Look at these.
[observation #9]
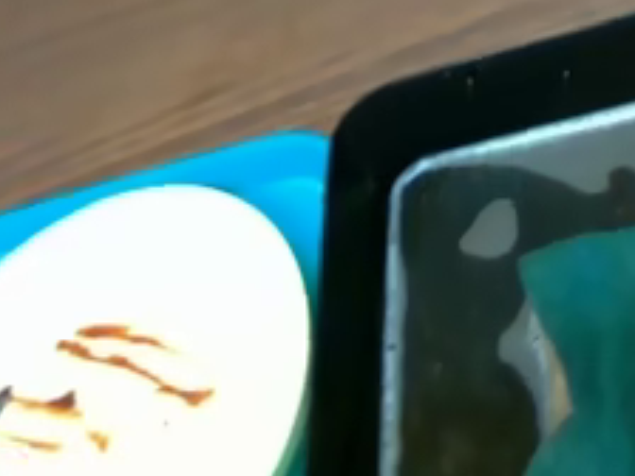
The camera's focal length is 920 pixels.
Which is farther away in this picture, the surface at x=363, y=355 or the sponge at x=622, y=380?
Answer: The surface at x=363, y=355 is further.
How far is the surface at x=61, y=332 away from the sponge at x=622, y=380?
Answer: ~24.2 centimetres
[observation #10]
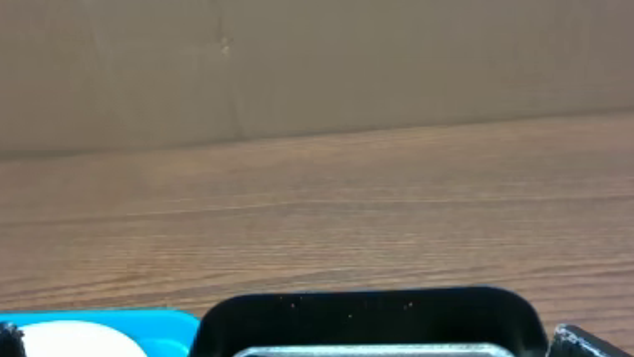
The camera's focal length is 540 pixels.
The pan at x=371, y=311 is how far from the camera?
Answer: It's roughly 32.8 centimetres from the lens.
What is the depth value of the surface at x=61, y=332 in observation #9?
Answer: Somewhere near 39.8 centimetres.
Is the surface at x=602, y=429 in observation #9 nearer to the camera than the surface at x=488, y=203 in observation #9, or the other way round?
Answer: Going with the surface at x=602, y=429 in observation #9.
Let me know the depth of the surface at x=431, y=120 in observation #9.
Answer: Around 34.2 centimetres.
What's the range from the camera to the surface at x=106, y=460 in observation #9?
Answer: Looks like 34.8 centimetres.
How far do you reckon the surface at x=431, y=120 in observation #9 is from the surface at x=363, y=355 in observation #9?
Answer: Straight line: 9.4 centimetres.
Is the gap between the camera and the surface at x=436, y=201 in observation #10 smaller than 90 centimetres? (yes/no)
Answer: yes
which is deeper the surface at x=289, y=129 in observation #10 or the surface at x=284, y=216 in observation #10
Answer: The surface at x=289, y=129 in observation #10 is the more distant one.
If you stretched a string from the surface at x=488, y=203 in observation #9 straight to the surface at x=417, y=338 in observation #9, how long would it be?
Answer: Roughly 5.7 centimetres.
